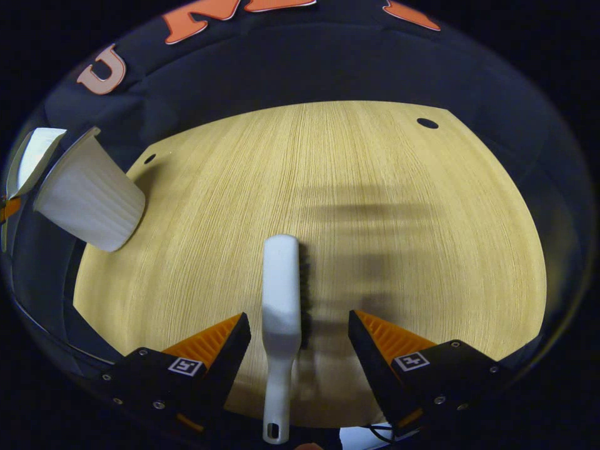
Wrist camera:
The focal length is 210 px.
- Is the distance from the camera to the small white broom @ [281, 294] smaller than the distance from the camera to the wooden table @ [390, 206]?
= yes
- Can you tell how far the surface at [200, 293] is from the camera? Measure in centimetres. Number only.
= 21.6
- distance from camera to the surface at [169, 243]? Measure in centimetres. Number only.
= 26.9
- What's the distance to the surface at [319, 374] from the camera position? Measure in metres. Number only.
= 0.147
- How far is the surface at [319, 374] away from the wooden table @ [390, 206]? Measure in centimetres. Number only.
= 23.8
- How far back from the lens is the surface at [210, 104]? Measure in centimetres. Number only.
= 44.0
